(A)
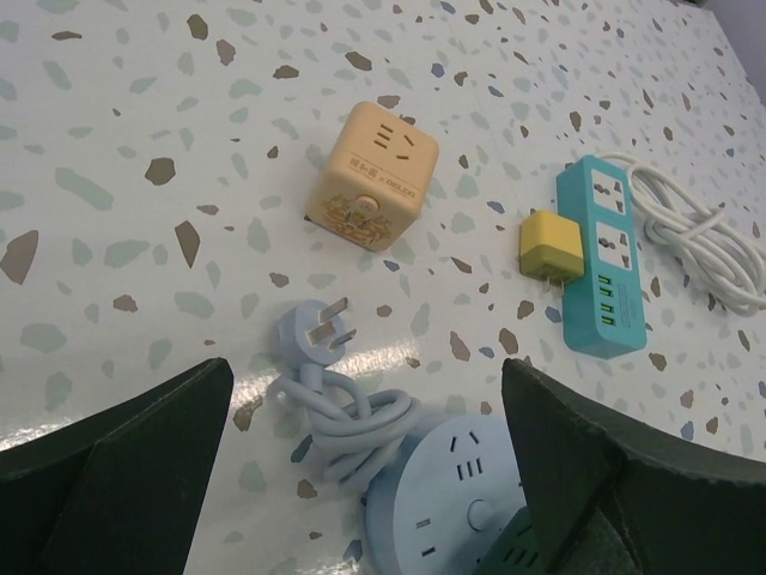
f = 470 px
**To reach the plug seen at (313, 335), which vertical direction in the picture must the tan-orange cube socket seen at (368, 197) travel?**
Down

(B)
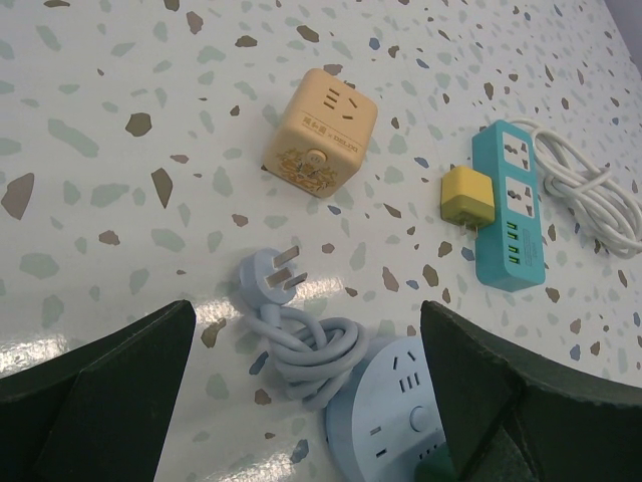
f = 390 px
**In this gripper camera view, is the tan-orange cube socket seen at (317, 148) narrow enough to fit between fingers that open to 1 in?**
No

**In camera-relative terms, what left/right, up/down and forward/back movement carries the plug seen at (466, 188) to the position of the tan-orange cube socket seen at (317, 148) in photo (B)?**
Left by 4.9 in, up by 0.5 in, back by 3.4 in

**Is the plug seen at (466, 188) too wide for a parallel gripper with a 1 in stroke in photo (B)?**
Yes

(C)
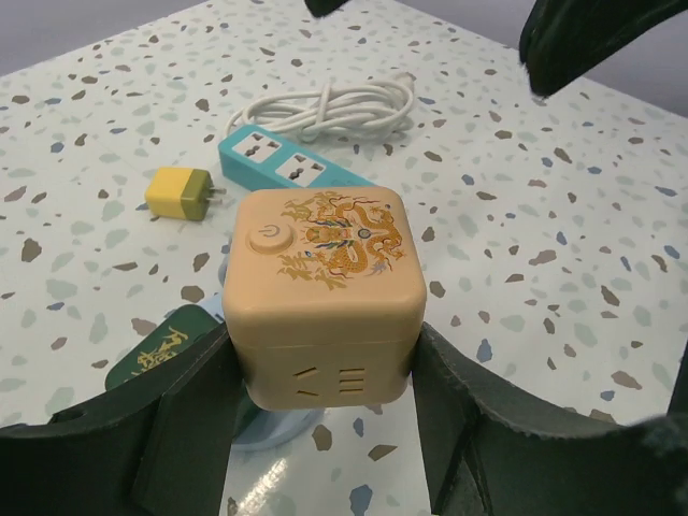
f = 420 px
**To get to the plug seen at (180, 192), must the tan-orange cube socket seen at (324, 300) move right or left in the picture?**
Left

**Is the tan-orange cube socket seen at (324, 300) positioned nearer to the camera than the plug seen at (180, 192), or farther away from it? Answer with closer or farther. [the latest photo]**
Closer

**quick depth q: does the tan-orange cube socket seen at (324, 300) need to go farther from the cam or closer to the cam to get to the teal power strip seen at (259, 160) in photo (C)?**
Farther

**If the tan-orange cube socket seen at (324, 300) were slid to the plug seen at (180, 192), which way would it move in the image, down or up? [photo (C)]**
Up

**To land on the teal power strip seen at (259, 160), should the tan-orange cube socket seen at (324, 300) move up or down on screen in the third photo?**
Up

